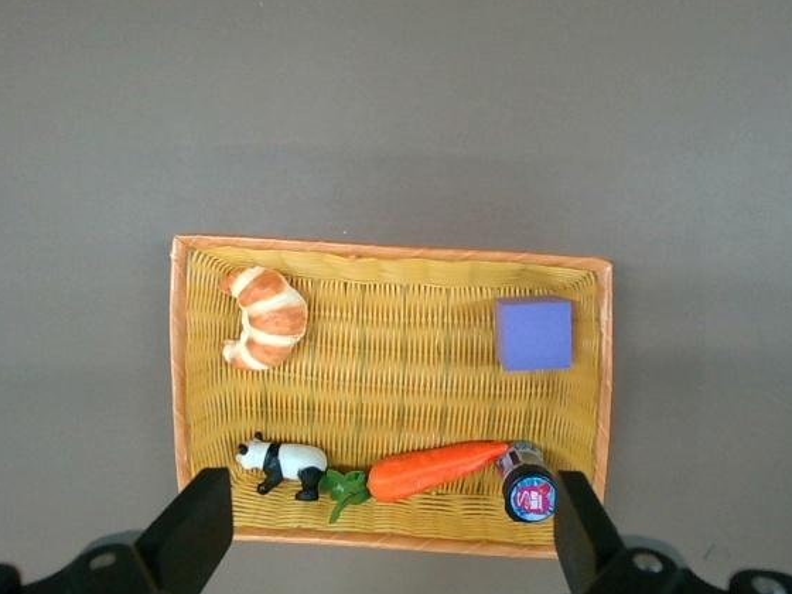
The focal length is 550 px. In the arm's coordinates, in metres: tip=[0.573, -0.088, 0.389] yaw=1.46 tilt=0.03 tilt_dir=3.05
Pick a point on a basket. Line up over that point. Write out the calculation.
Basket: pixel (392, 371)
Spot straight below the gripper: (418, 335)
Gap right in the image ~ -0.027 m
Gap up in the image ~ -0.035 m
Image right, in the arm's axes = (cos(yaw), sin(yaw)) = (cos(1.46), sin(1.46)) = (0.111, 0.994)
Image up, in the arm's axes = (-sin(yaw), cos(yaw)) = (-0.994, 0.111)
Move = gap right * image right + gap up * image up = -0.027 * (0.111, 0.994) + (-0.035) * (-0.994, 0.111) = (0.032, -0.031) m
Goal = tip + move = (0.573, -0.088) + (0.032, -0.031) = (0.605, -0.119) m
Length of the move = sqrt(0.032**2 + (-0.031)**2) = 0.045 m
Already lined up (within 0.02 m)? 0.045 >= 0.02, so no
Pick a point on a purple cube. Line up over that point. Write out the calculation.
Purple cube: pixel (533, 325)
Spot straight below the gripper: (418, 335)
Gap right in the image ~ 0.103 m
Gap up in the image ~ 0.014 m
Image right, in the arm's axes = (cos(yaw), sin(yaw)) = (cos(1.46), sin(1.46)) = (0.111, 0.994)
Image up, in the arm's axes = (-sin(yaw), cos(yaw)) = (-0.994, 0.111)
Move = gap right * image right + gap up * image up = 0.103 * (0.111, 0.994) + 0.014 * (-0.994, 0.111) = (-0.002, 0.104) m
Goal = tip + move = (0.573, -0.088) + (-0.002, 0.104) = (0.571, 0.016) m
Length of the move = sqrt((-0.002)**2 + 0.104**2) = 0.104 m
Already lined up (within 0.02 m)? 0.104 >= 0.02, so no
